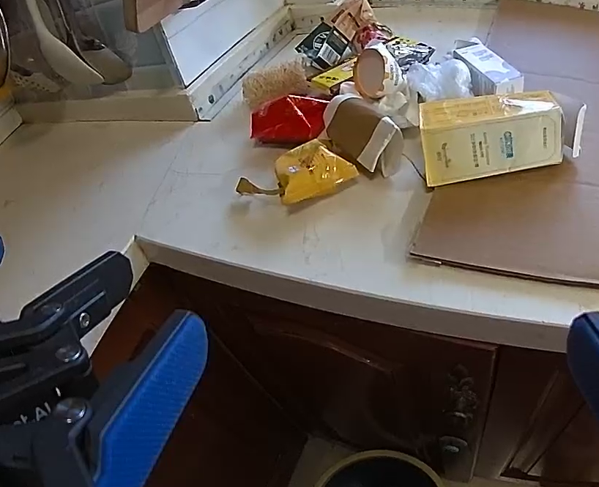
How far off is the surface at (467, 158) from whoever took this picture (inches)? 12.9 inches
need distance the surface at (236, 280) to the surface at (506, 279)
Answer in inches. 8.6 inches
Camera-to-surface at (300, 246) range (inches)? 14.1 inches
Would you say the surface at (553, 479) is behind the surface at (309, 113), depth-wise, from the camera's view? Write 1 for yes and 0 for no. 1
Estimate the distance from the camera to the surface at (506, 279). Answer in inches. 11.2 inches
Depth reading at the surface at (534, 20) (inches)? 19.7 inches
